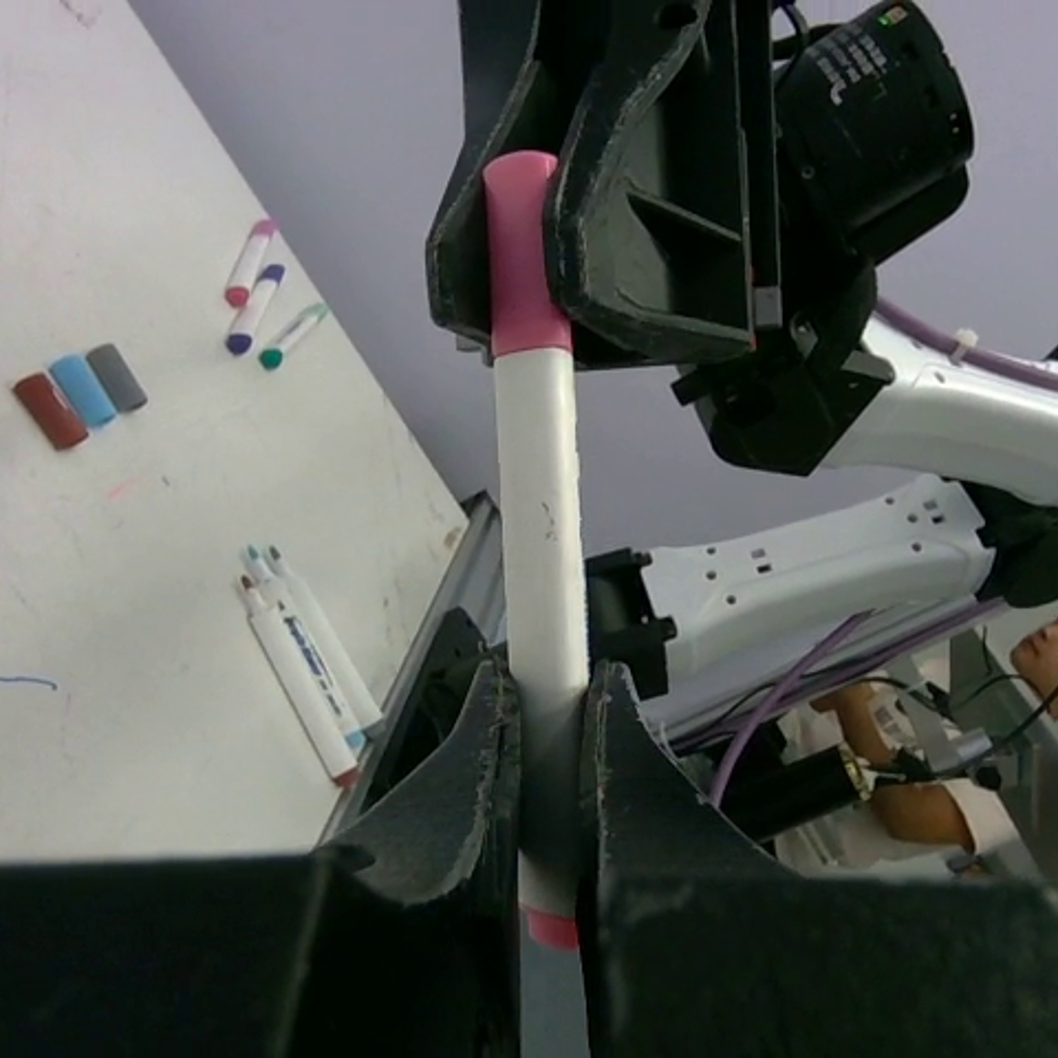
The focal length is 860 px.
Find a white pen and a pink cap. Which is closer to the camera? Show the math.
White pen: at (338, 759), depth ≈ 41.1 cm
Pink cap: at (530, 320), depth ≈ 12.5 cm
Depths: 12.5 < 41.1
Closer: pink cap
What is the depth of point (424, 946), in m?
0.04
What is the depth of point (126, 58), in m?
0.55
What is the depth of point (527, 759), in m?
0.10
